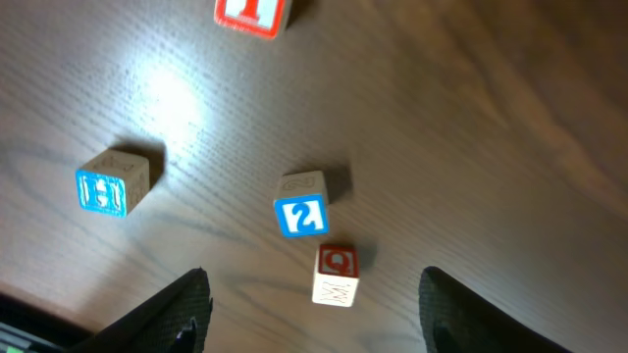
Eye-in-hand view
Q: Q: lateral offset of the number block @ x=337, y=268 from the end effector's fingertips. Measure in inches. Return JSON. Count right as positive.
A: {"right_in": 0.7}
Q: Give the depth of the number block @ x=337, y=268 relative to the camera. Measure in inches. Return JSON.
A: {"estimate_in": 8.9}
